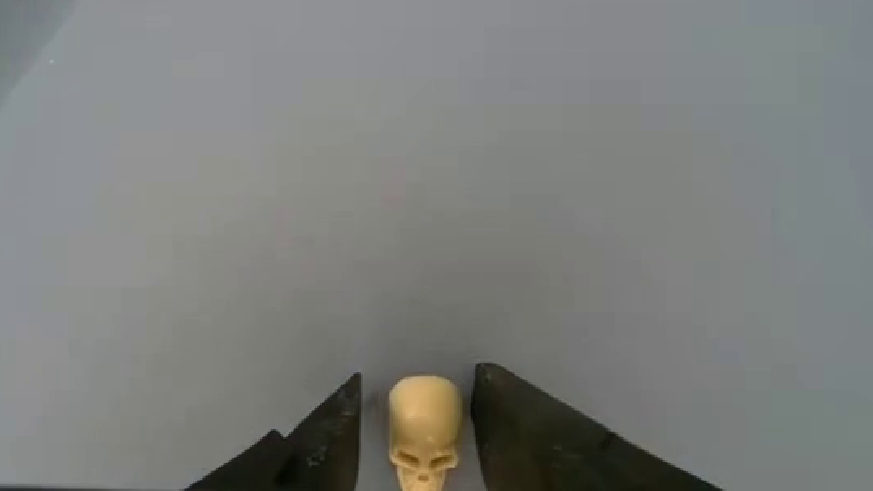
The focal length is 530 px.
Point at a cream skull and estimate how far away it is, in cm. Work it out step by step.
Position in the image: (425, 395)
Edges: (390, 442), (456, 442)
Apparent size = 456 - 390 = 66 px
True size ≈ 1.2 cm
Depth = focal length × true size / apparent size = 530 × 1.2 / 66 = 9.6 cm
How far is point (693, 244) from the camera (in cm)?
9.5
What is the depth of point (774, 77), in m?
0.095
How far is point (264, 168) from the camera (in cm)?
10.3
